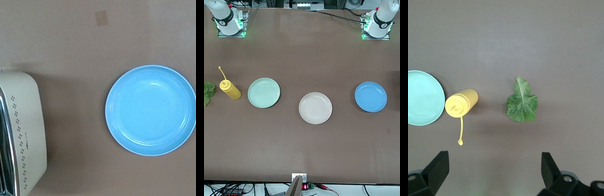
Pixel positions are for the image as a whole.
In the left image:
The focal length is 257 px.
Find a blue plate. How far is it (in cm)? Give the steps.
Position in the image: (152, 109)
Edges: (151, 64), (151, 156)
Apparent size = 156 − 64 = 92 px
Physical size ≈ 20.1 cm
Distance = focal length × physical size / apparent size = 257 × 20.1 / 92 = 56.1 cm
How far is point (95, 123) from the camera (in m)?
0.583
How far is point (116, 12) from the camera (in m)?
0.544
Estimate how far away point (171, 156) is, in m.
0.591
